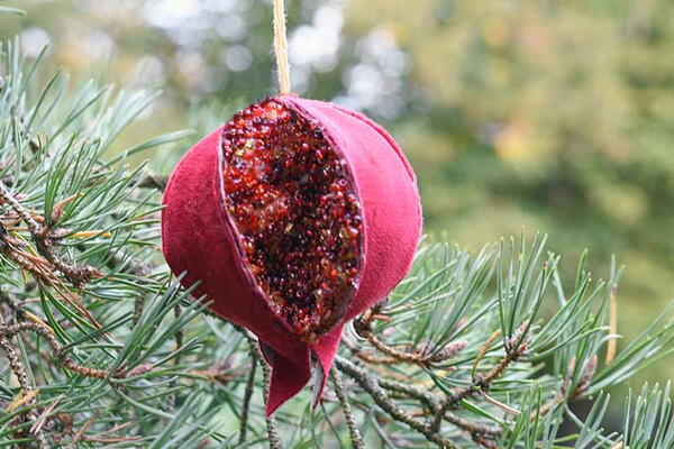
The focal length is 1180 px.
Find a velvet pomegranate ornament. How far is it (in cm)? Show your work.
Position in the image: (292, 228)
Opposite edges: (276, 408), (303, 100)
Size in pixels = √((303 - 276)² + (408 - 100)²) = 309 px
True size ≈ 10.2 cm
Depth = focal length × true size / size in pixels = 1180 × 10.2 / 309 = 39.0 cm
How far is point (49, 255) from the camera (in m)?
0.384
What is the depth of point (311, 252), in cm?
40.5
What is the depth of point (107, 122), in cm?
57.2
